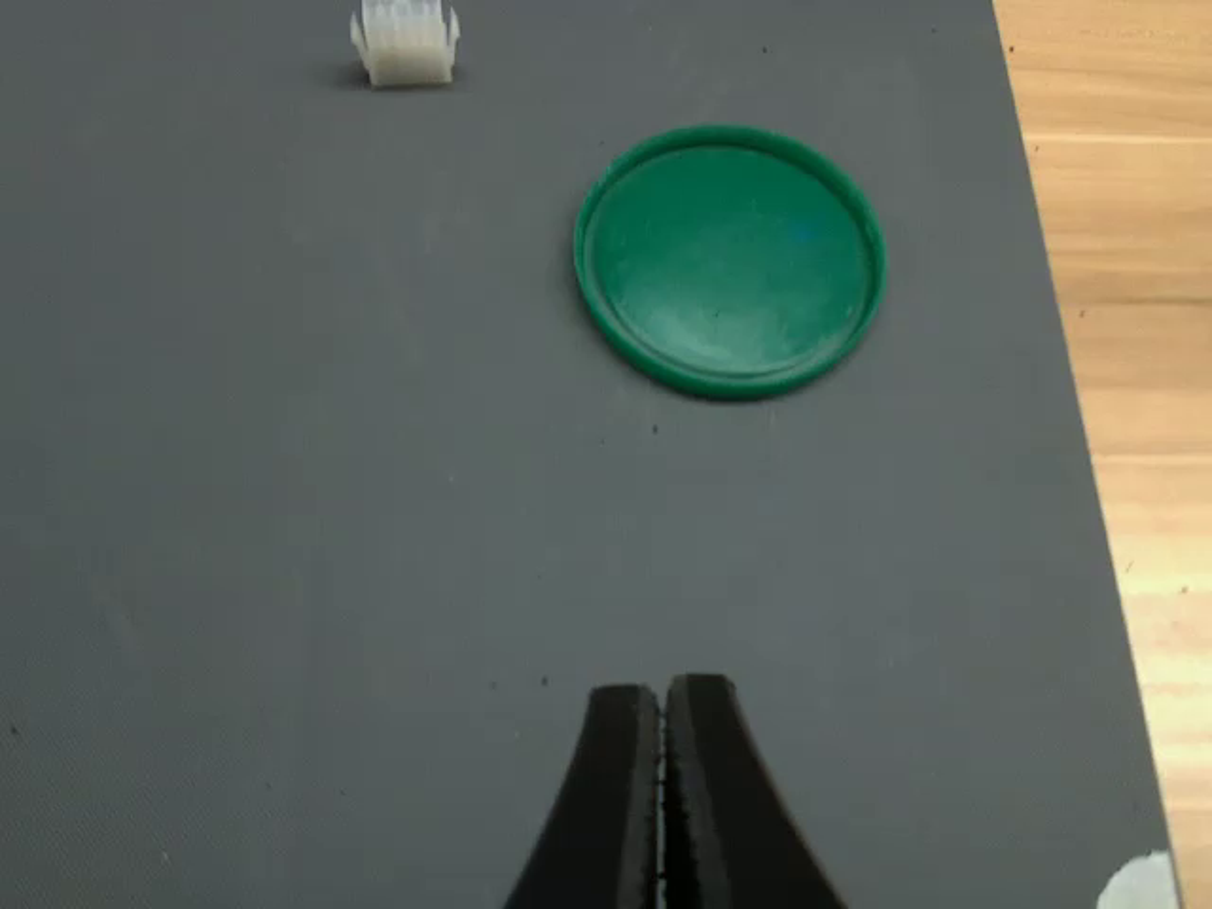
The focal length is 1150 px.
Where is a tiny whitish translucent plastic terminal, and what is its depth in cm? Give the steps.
Position in the image: (406, 42)
Edge pixels: (353, 43), (455, 43)
Span in pixels = 455 - 353 = 102 px
Actual span: about 2.9 cm
Depth = focal length * actual span / span in pixels = 1150 * 2.9 / 102 = 32.7 cm
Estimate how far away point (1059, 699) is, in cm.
27.0
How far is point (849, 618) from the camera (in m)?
0.278
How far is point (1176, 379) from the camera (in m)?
0.312
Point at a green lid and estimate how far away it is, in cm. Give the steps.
Position in the image: (730, 250)
Edge pixels: (576, 261), (883, 261)
Span in pixels = 883 - 576 = 307 px
Actual span: about 8.4 cm
Depth = focal length * actual span / span in pixels = 1150 * 8.4 / 307 = 31.5 cm
